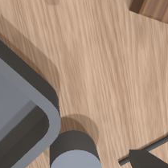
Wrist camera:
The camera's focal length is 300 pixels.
Would you say pixel (51, 18) or pixel (137, 116) is farther from the camera? pixel (137, 116)
What's the depth to pixel (135, 85) in inches? 8.7
How far is it from the cylinder at (75, 162) over to pixel (137, 116) in inches? 2.4
what depth is pixel (36, 93) at
Report lengths in inches. 7.0
Report the point-to-point distance between pixel (118, 63) and pixel (51, 18). Report lengths in inches. 2.2
i need the depth for the cylinder at (75, 162)
Report lengths in inches. 8.1
